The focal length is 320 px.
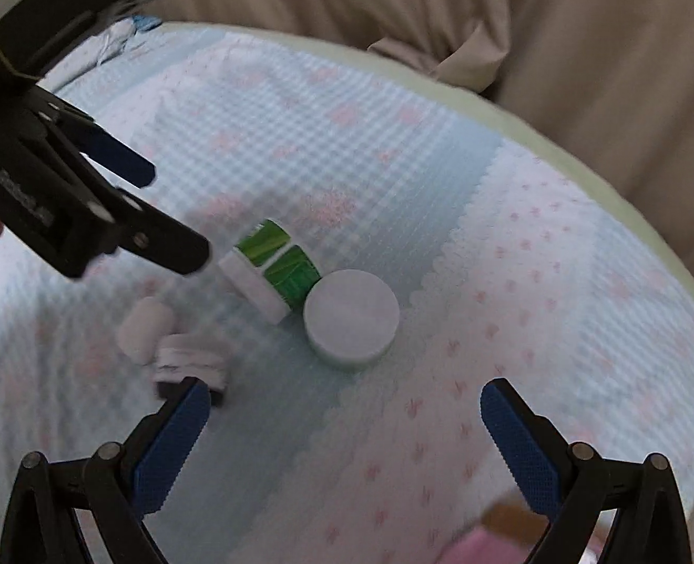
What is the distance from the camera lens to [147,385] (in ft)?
0.71

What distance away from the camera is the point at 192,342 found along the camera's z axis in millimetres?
204

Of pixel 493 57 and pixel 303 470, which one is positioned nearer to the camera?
pixel 303 470

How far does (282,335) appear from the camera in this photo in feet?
0.82

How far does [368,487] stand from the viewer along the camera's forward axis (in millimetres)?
200

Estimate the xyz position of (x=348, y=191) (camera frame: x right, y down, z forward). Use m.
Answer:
(0.001, -0.090, 0.316)

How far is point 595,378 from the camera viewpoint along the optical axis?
0.24 metres

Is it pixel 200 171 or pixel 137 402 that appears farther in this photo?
pixel 200 171

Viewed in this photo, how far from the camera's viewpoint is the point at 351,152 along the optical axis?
34.3cm

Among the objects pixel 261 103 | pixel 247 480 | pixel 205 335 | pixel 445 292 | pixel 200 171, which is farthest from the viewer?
pixel 261 103

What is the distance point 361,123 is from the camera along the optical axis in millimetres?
369

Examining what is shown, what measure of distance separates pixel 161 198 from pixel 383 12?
1.669 ft

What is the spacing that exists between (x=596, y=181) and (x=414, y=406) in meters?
0.44

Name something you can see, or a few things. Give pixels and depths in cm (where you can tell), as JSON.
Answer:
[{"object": "crumpled blue cloth", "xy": [142, 24]}, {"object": "green-and-white jar", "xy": [272, 269], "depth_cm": 21.3}, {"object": "small white case", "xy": [145, 329], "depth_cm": 23.0}, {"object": "small white-and-black jar", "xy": [192, 363], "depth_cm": 19.4}, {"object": "round white-lidded jar", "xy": [351, 318], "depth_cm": 22.0}]

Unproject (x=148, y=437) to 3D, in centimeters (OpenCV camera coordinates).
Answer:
(-5.4, 4.2, 6.9)

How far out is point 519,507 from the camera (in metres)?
0.18

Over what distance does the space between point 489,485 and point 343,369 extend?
0.503 feet

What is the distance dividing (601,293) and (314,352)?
12.54 inches
